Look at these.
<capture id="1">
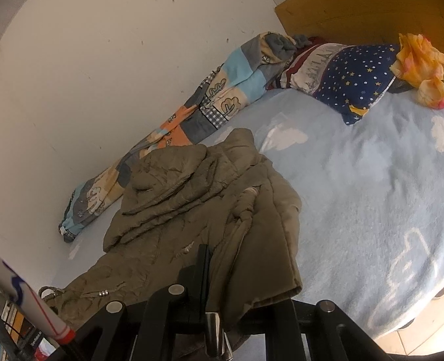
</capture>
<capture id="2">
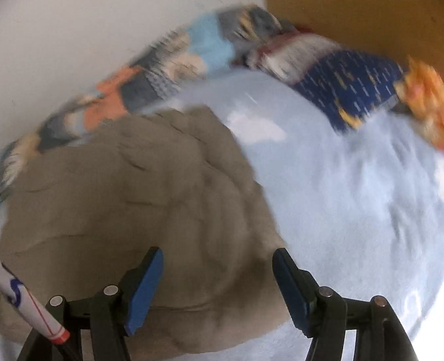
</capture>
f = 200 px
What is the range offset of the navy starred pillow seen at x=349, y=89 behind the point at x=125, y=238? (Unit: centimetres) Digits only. 20.0
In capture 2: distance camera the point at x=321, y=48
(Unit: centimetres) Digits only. 46.9
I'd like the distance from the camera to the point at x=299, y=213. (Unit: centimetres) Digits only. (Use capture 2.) 22.8
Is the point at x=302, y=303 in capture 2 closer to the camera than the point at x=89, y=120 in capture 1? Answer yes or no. yes
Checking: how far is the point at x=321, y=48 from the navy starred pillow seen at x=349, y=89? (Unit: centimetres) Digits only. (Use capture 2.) 23.8
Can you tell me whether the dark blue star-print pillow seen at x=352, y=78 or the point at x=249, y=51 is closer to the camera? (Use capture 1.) dark blue star-print pillow seen at x=352, y=78
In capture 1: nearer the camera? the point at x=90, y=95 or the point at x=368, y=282 point at x=368, y=282
